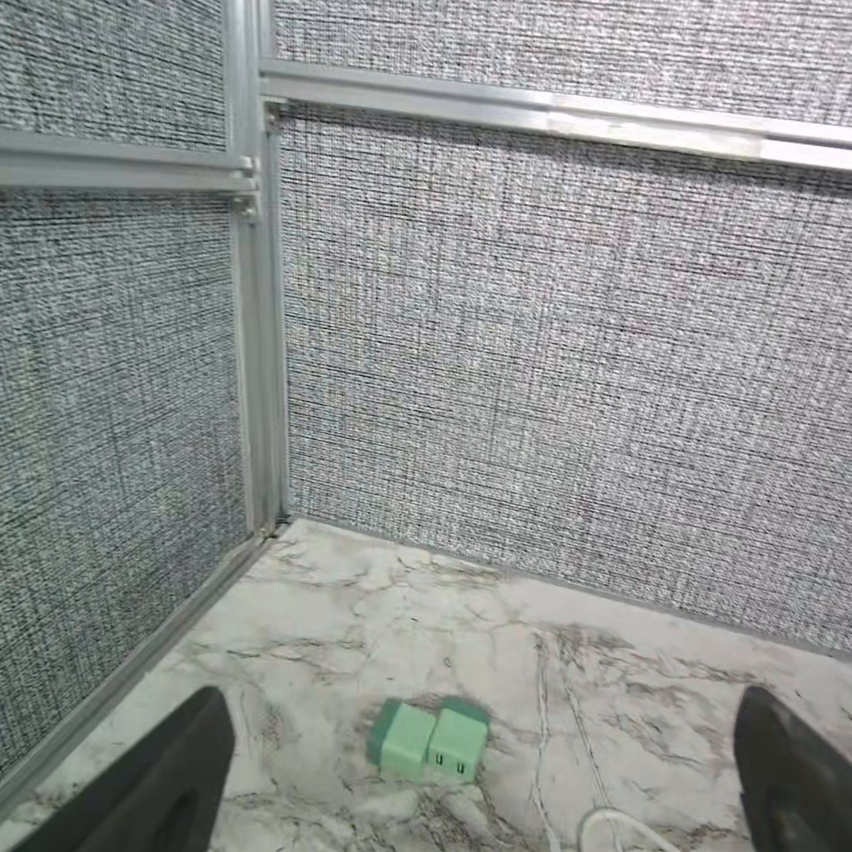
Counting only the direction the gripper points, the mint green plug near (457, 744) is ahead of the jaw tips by 18.7 cm.
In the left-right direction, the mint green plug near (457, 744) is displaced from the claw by 1.1 cm to the left.
